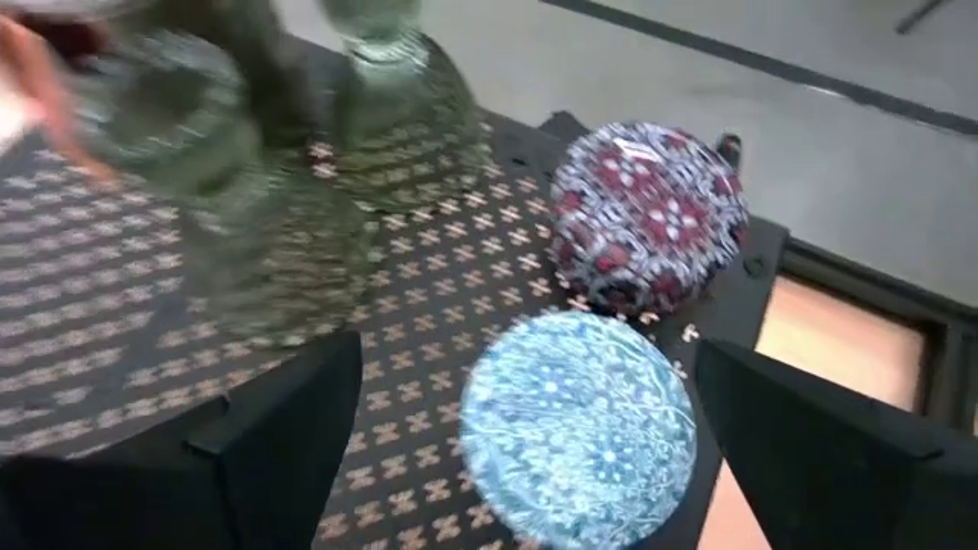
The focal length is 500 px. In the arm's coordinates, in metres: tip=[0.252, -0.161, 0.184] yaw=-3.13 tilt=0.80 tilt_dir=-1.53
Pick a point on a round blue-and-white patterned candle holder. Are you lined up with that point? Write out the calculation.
Round blue-and-white patterned candle holder: pixel (578, 428)
Where the gripper would land if lowered vertically: (528, 386)
Error right in the picture ≈ 0.013 m
Error up in the picture ≈ -0.011 m
Picture right, in the arm's axes = (cos(yaw), sin(yaw)) = (cos(-3.13), sin(-3.13)) = (-1.000, -0.012)
Picture up, in the arm's axes = (-sin(yaw), cos(yaw)) = (0.012, -1.000)
Move = error right × picture right + error up × picture up = 0.013 × (-1.000, -0.012) + (-0.011) × (0.012, -1.000) = (-0.013, 0.011) m
Target = tip + move = (0.252, -0.161) + (-0.013, 0.011) = (0.239, -0.150) m
Length of the move = √((-0.013)² + 0.011²) = 0.017 m
Lined up (within 0.02 m)? 0.017 < 0.02, so yes
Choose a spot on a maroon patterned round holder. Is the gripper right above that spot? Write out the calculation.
Maroon patterned round holder: pixel (650, 205)
Where the gripper would land if lowered vertically: (528, 386)
Error right in the picture ≈ 0.041 m
Error up in the picture ≈ 0.057 m
Picture right, in the arm's axes = (cos(yaw), sin(yaw)) = (cos(-3.13), sin(-3.13)) = (-1.000, -0.012)
Picture up, in the arm's axes = (-sin(yaw), cos(yaw)) = (0.012, -1.000)
Move = error right × picture right + error up × picture up = 0.041 × (-1.000, -0.012) + 0.057 × (0.012, -1.000) = (-0.040, -0.057) m
Target = tip + move = (0.252, -0.161) + (-0.040, -0.057) = (0.212, -0.218) m
Length of the move = √((-0.040)² + (-0.057)²) = 0.070 m
Lined up (within 0.02 m)? 0.070 ≥ 0.02, so no
